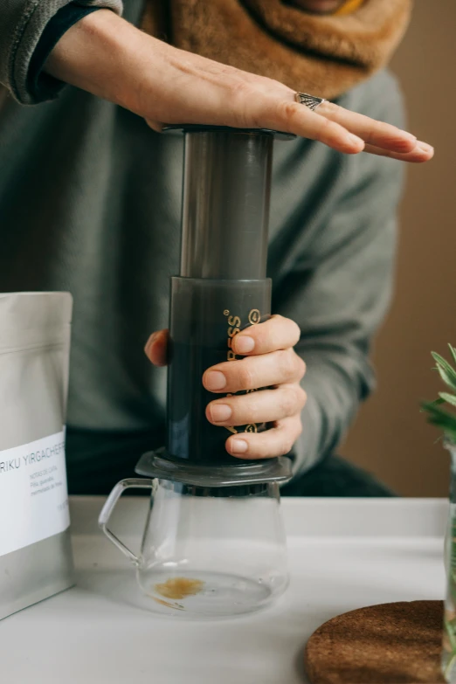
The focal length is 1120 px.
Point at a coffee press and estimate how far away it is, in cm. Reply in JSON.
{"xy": [196, 468], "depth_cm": 72.0}
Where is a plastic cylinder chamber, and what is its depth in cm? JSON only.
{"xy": [215, 301], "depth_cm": 71.1}
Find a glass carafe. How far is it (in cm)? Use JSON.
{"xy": [207, 547], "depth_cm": 76.0}
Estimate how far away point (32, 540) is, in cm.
74.1
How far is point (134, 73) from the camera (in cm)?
74.4
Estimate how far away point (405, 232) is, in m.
0.939
